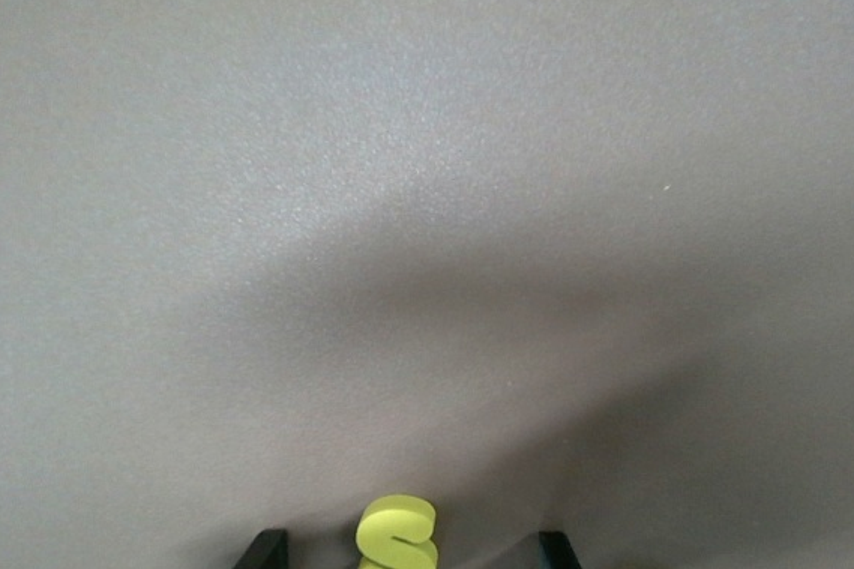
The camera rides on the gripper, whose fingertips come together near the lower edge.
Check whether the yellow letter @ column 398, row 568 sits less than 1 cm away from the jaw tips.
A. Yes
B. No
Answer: B.
